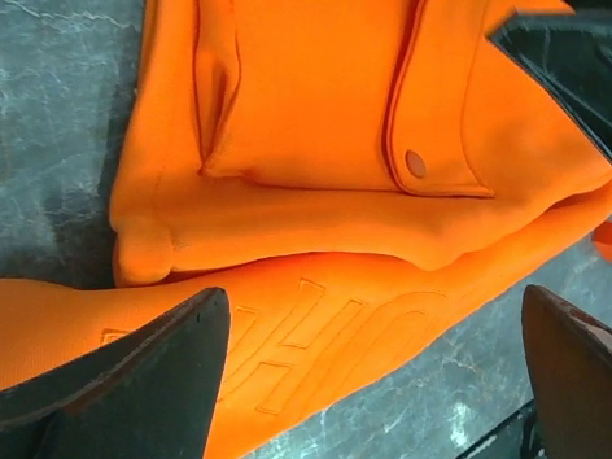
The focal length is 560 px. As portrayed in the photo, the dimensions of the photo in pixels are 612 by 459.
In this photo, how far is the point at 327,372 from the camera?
0.935 feet

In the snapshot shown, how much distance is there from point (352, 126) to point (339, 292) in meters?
0.087

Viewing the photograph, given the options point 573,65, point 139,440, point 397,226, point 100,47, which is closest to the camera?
point 139,440

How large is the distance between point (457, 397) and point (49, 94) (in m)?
0.348

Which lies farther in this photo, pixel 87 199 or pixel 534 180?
pixel 534 180

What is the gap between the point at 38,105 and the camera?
7.93 inches

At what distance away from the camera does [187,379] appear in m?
0.117

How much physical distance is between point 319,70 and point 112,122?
9.8 centimetres

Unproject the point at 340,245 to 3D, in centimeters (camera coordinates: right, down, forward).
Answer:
(1.5, 0.7, 23.0)

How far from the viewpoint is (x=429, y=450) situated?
0.413m

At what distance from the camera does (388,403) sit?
1.204 ft

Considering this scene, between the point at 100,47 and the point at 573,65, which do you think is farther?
the point at 100,47

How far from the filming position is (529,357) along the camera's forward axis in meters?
0.131

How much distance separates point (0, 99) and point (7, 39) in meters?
0.019

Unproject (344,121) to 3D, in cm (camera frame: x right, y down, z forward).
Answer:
(2.0, -5.4, 27.9)

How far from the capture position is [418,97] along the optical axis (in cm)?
30.7

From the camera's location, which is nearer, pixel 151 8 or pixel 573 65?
pixel 573 65

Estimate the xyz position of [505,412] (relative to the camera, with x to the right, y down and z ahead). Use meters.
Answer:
(0.179, 0.165, 0.485)

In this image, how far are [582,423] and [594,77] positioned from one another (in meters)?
0.137

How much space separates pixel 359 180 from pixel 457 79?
0.103 metres

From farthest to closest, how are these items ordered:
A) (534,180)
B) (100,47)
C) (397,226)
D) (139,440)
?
1. (534,180)
2. (397,226)
3. (100,47)
4. (139,440)

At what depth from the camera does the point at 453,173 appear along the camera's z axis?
1.049 feet

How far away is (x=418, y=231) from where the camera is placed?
0.816ft
